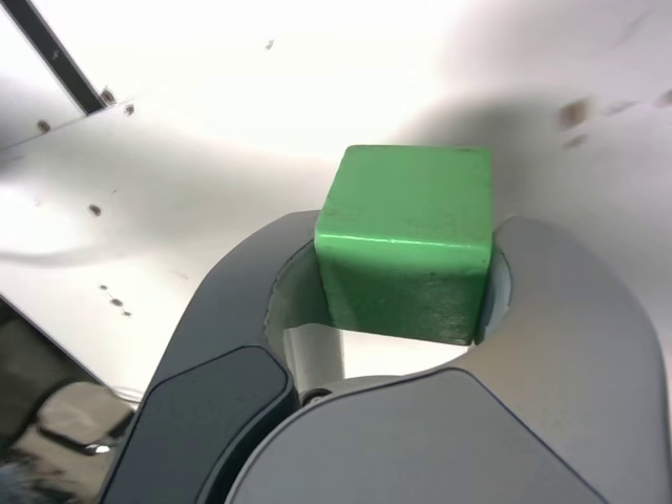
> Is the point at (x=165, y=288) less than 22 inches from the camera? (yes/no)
yes
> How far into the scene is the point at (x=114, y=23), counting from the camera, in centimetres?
About 21.2 centimetres.
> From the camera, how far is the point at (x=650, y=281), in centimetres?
Its depth is about 23.5 centimetres.
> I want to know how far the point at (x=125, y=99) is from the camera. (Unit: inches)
Depth: 9.5 inches.
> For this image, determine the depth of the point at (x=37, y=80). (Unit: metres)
0.247 metres.
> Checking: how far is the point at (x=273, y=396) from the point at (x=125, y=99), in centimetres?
I'd say 23.6 centimetres.
